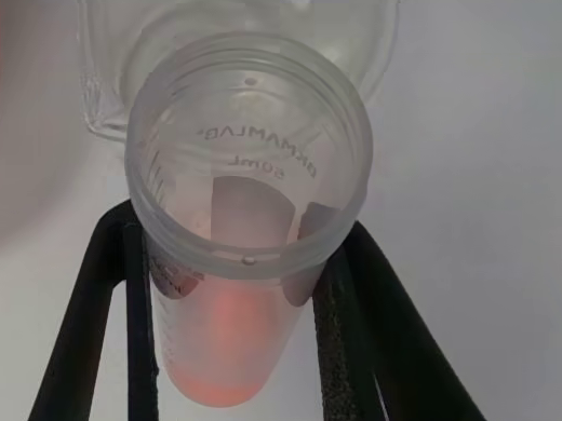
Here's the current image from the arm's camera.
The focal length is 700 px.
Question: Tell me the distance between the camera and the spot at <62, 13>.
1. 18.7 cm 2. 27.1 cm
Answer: 2

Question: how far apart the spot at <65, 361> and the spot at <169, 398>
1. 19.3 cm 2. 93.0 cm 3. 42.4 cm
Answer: 1

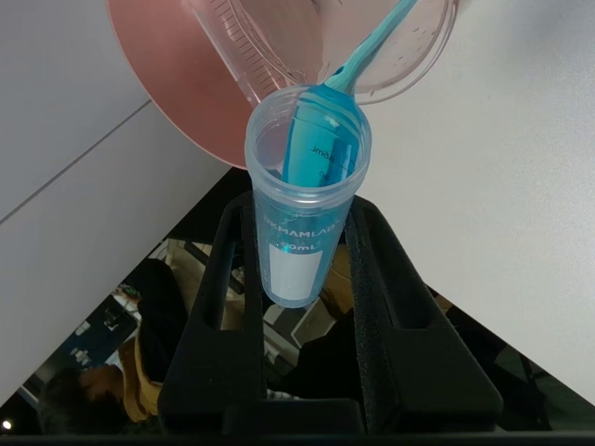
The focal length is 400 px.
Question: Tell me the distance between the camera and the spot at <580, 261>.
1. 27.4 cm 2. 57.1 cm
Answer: 1

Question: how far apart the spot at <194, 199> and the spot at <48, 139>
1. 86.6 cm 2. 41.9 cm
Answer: 2

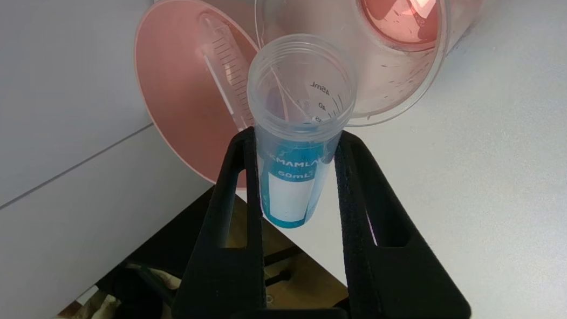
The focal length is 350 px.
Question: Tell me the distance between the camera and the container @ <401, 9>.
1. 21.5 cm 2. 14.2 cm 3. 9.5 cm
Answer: 1

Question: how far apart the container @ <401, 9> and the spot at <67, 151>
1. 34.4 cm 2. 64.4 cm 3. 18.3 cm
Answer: 1

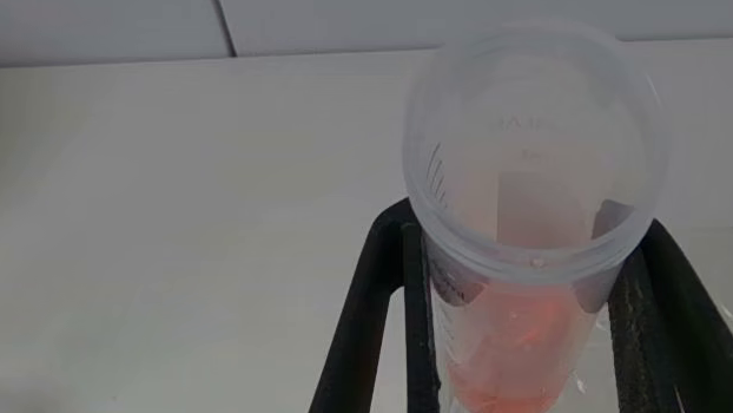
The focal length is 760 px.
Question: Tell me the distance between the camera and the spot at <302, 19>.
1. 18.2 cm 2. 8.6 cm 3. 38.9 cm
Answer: 3

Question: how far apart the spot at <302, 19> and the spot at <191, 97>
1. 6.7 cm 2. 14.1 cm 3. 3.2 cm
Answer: 1

